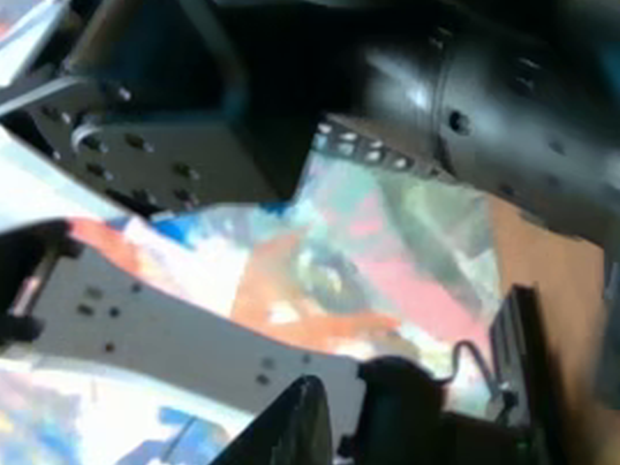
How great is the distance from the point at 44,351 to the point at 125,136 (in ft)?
0.913

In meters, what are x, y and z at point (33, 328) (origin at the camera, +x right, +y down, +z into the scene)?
(-0.141, 0.048, 0.437)

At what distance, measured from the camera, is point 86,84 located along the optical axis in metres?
0.182

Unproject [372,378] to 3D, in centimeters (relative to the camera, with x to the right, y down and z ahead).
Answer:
(4.4, 9.8, 51.6)

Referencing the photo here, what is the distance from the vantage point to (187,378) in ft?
1.527

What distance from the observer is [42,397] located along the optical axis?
4.415ft

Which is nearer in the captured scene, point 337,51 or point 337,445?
point 337,51

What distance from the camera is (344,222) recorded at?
1.115m

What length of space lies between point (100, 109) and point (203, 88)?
0.026 m

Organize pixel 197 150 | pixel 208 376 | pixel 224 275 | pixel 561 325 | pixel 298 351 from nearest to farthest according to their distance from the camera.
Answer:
pixel 197 150 < pixel 208 376 < pixel 298 351 < pixel 561 325 < pixel 224 275

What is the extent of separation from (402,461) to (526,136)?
39.2 centimetres

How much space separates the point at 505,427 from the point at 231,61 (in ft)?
1.417

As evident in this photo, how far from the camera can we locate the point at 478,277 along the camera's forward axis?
1126mm

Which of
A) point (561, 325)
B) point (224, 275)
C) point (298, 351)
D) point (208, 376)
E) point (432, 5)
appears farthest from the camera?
point (224, 275)

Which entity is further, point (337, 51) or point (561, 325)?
point (561, 325)

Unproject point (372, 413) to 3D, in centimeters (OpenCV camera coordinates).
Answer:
(4.3, 11.7, 50.2)

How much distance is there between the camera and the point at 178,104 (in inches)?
7.02

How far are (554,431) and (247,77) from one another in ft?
1.456

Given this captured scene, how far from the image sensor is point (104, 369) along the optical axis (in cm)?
45.0

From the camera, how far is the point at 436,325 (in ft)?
3.875

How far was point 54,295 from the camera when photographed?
1.495 ft

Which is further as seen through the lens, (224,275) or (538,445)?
(224,275)
